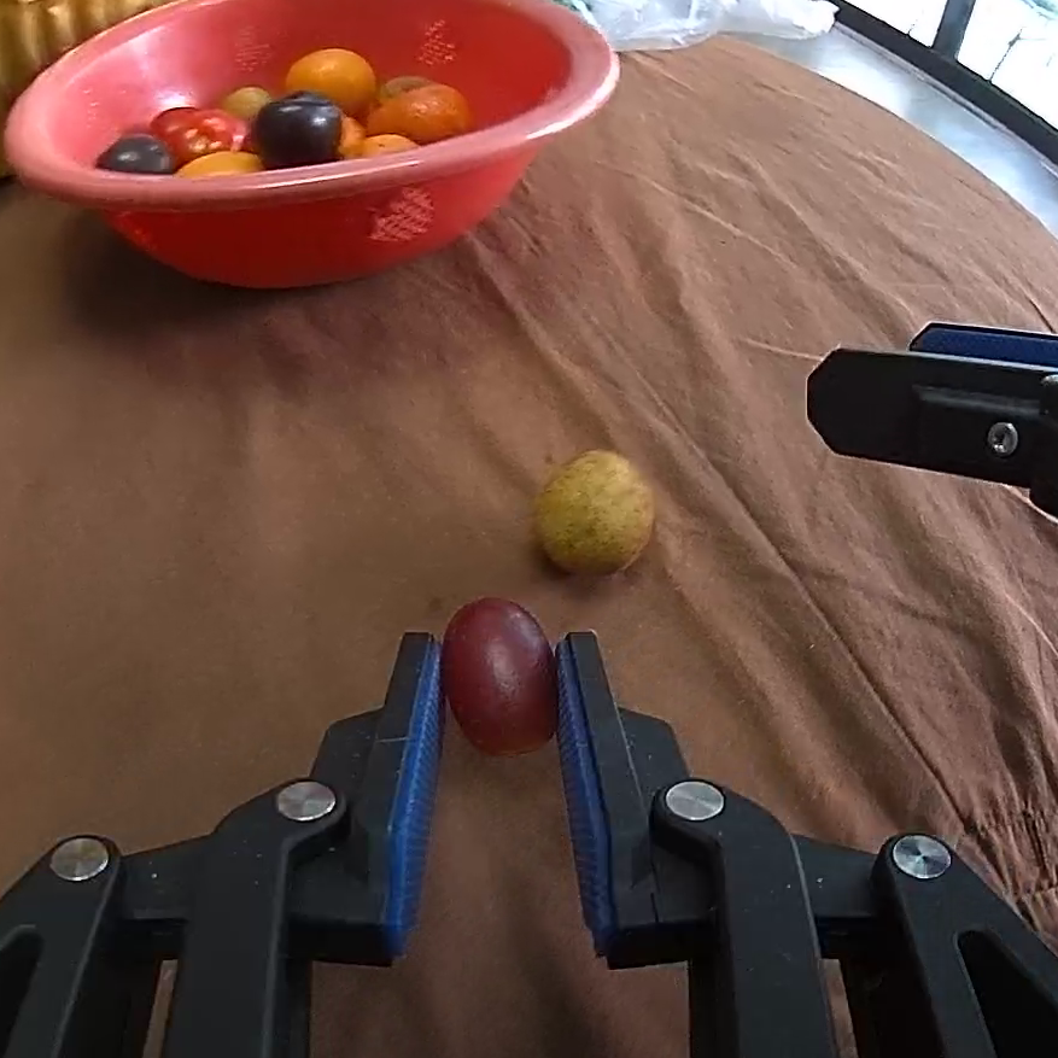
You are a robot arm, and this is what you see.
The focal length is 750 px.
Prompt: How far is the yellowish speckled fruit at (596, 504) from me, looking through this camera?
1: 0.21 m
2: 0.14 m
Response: 2: 0.14 m

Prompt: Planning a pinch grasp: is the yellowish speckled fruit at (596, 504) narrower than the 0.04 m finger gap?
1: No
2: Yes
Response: 2: Yes

